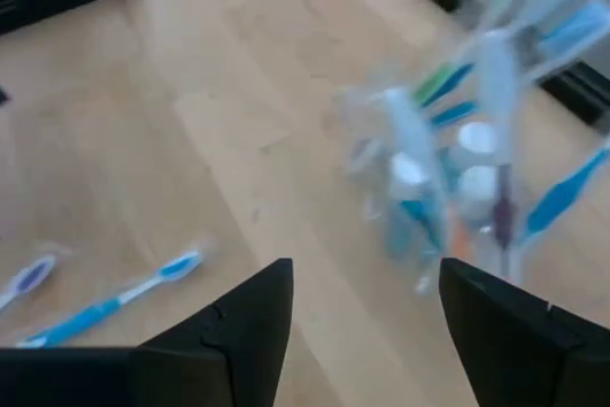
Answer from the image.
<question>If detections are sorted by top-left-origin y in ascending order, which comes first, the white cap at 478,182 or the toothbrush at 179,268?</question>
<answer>The white cap.</answer>
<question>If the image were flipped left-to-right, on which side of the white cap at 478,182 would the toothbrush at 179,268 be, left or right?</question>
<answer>Right.</answer>
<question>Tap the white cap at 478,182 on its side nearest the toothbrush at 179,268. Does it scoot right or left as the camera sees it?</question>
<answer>Right.</answer>
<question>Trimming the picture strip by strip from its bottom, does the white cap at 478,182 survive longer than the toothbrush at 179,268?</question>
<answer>Yes.</answer>
